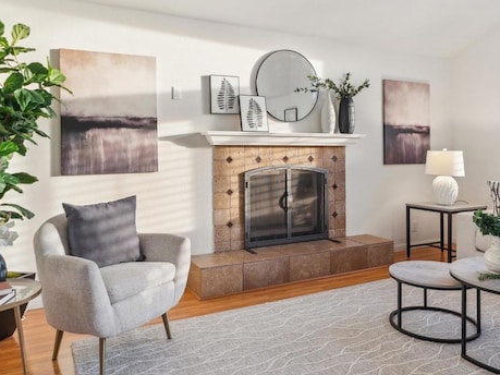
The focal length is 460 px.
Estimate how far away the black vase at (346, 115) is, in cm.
489.5
